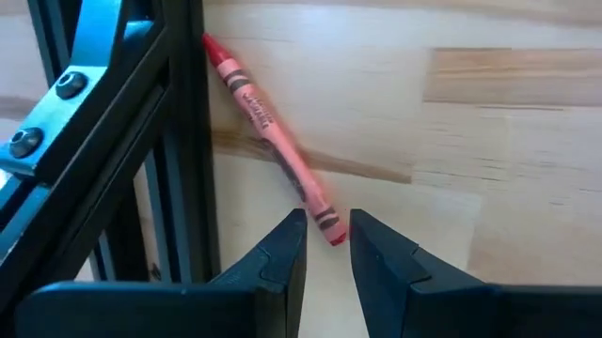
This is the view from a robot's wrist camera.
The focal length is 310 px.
Which way is the black frame rail at 183,141, left or right of the gripper jaws?
left

Need to align with the red crayon at 268,131: what's my horizontal and vertical correction?
left by 0.02 m, up by 0.03 m

What distance along the pointing axis separates the jaws from the black frame rail at 183,141?
0.02 m

